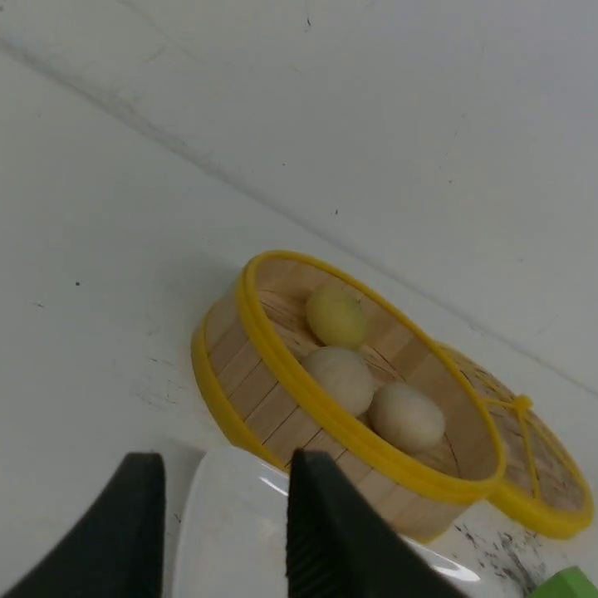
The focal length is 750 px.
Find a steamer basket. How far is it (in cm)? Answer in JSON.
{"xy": [278, 416], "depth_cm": 45.0}
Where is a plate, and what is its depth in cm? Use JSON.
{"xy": [233, 524], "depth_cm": 39.3}
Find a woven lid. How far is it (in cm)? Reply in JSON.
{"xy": [544, 492], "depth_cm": 63.3}
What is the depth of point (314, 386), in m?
0.439
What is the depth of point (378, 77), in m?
0.781
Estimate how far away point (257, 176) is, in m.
0.837
